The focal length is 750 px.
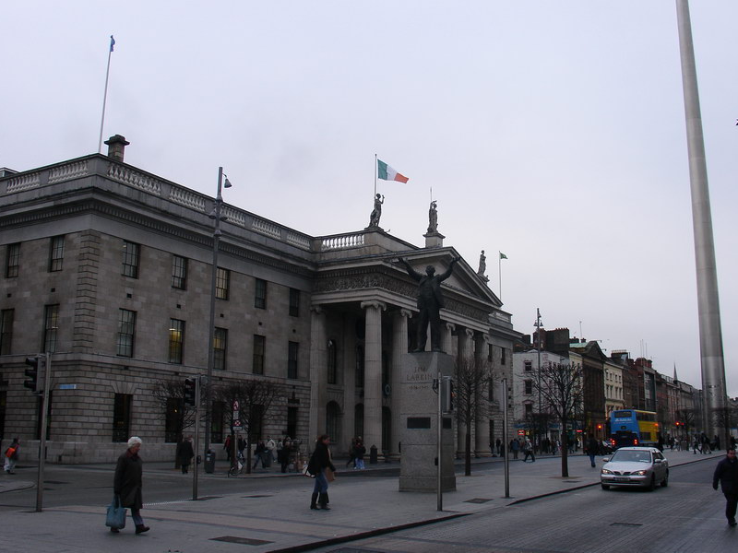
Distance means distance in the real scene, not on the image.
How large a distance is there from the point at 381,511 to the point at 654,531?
20.5 ft

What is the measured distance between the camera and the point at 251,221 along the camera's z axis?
48.8 metres

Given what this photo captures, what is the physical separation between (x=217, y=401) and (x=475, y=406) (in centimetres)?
1980

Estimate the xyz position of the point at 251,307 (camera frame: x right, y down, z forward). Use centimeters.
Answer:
(-748, 197, 4761)

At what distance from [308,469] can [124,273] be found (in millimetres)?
23792

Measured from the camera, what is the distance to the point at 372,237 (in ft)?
172

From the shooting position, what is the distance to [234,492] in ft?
77.5

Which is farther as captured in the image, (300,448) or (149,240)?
(300,448)

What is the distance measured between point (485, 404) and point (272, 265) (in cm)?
2932

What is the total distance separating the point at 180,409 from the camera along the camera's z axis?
3917 cm

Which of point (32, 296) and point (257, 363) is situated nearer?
point (32, 296)

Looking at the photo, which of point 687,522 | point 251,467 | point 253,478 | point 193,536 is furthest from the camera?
point 251,467

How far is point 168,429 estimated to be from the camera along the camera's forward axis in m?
39.9

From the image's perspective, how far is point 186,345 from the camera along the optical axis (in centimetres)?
4221

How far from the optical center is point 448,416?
23468mm

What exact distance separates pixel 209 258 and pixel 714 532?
112 feet

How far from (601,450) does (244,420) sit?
45.9 m

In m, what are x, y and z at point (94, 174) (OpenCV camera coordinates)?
(-13.39, -4.97, 36.62)

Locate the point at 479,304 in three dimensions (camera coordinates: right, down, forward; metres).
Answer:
(9.50, 2.43, 64.19)

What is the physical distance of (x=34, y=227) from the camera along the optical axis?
3890cm

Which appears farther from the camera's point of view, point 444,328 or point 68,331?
point 444,328

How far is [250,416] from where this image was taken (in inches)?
1419

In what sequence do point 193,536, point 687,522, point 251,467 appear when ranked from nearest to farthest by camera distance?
point 193,536 → point 687,522 → point 251,467
